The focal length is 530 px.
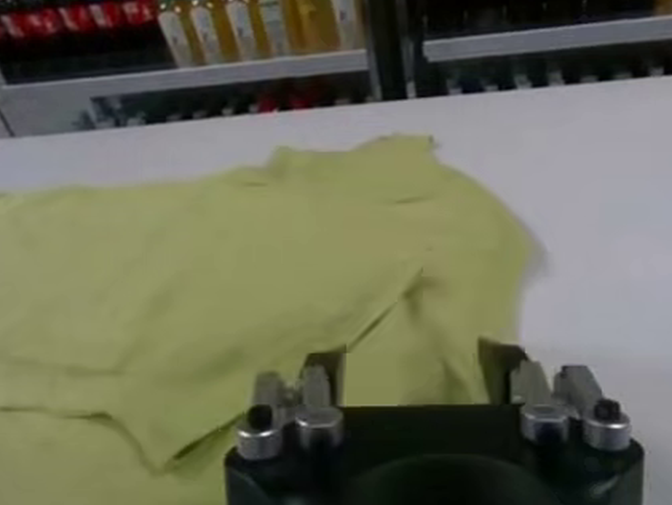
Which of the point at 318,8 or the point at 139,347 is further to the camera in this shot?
the point at 318,8

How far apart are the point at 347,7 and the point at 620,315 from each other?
908mm

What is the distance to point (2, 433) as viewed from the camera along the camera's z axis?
0.292m

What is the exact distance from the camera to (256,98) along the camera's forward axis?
136.4 centimetres

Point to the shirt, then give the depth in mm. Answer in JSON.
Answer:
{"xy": [173, 296], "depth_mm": 360}

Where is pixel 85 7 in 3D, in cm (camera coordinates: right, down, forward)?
(-50.6, -50.0, 113.6)

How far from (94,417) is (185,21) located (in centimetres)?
100.7

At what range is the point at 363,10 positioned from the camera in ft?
3.068

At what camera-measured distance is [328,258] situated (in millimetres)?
358

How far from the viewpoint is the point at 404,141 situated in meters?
0.475

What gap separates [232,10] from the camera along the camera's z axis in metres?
1.069

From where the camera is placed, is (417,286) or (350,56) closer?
(417,286)

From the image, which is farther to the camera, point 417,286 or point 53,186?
point 53,186

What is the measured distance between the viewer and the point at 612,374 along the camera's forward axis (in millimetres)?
241

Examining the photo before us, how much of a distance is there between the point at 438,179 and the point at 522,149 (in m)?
0.088

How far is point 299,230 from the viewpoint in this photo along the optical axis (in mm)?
393

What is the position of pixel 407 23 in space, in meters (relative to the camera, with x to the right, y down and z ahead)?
(0.132, -0.419, 0.951)

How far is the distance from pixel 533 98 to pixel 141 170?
1.308 feet
